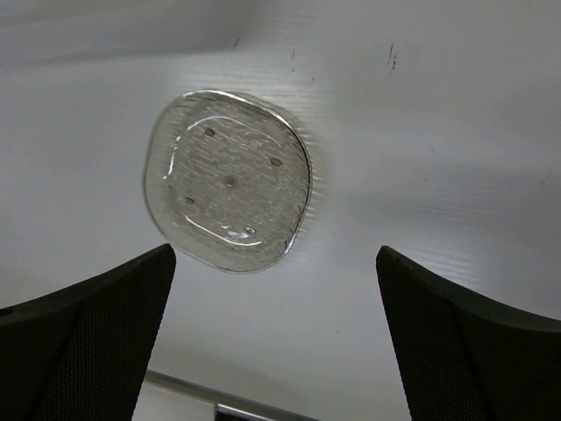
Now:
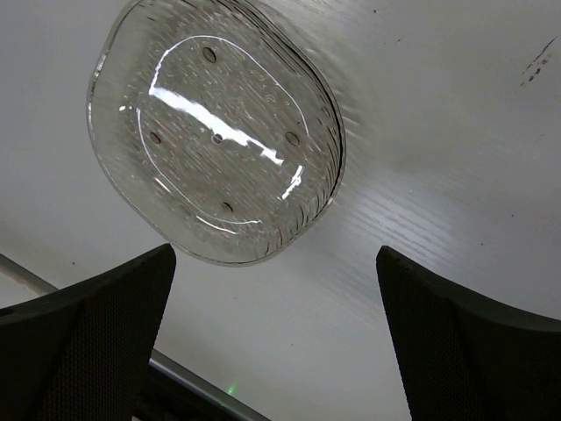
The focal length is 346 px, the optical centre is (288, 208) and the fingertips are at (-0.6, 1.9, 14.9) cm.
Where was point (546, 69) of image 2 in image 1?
[399, 60]
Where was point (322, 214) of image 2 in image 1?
[309, 203]
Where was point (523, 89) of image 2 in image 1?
[393, 75]
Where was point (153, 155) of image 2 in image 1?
[191, 214]
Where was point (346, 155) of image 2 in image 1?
[310, 157]
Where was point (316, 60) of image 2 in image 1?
[272, 109]
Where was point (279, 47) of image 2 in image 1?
[248, 109]
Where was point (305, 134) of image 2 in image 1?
[283, 155]
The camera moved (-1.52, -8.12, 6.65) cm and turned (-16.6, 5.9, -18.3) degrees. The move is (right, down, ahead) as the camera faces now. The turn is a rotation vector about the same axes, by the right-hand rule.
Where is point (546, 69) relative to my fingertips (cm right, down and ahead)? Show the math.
In image 1: (399, 60)
Lens distortion: small
Corrected for the turn = (399, 60) rotated by (16.6, -5.9, 18.3) degrees = (439, -22)
Disparity in x = 439 - 546 = -107 px
Pixels from centre = 439 - 288 = 151 px
Depth = (focal length * move right - pixels from centre * move ahead) / disparity = (346 * (-1.52) - 151 * 6.65) / (-107) = (-525.92 - 1004.15) / (-107) = -1530.07 / (-107) = 14.3 cm
Right of the camera ~ 10.9 cm
Down from the camera ~ -5.8 cm
From the fingertips = (right, down, depth) - fingertips = (10.9, -5.8, 14.3) - (-0.6, 1.9, 14.9) = (11.5, -7.7, -0.6) cm
Between the fingers? no
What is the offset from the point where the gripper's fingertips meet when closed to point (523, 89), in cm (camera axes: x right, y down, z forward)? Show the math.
In image 1: (393, 75)
Lens distortion: small
Corrected for the turn = (393, 75) rotated by (16.6, -5.9, 18.3) degrees = (426, -7)
Disparity in x = 426 - 523 = -97 px
Pixels from centre = 426 - 288 = 138 px
Depth = (focal length * move right - pixels from centre * move ahead) / disparity = (346 * (-1.52) - 138 * 6.65) / (-97) = (-525.92 - 917.7) / (-97) = -1443.62 / (-97) = 14.9 cm
Right of the camera = (x - centre x) * depth / focal length = (523 - 288) * 14.9 / 346 = 10.1 cm
Down from the camera = (y - centre y) * depth / focal length = (89 - 208) * 14.9 / 346 = -5.1 cm
From the fingertips = (right, down, depth) - fingertips = (10.1, -5.1, 14.9) - (-0.6, 1.9, 14.9) = (10.7, -7.0, 0.0) cm
Between the fingers? no
